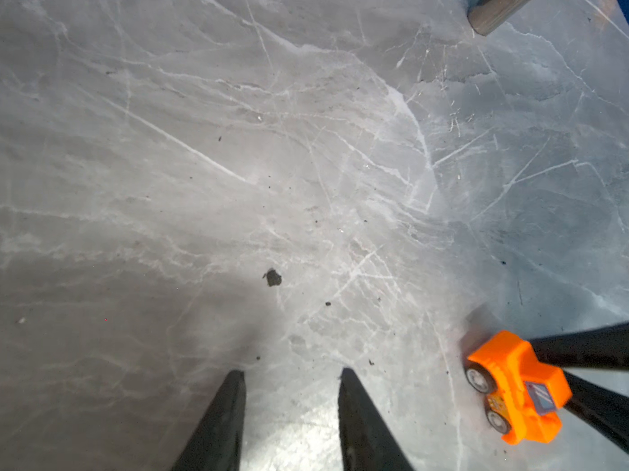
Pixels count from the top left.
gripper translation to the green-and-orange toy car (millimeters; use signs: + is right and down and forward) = (109, 43, 28)
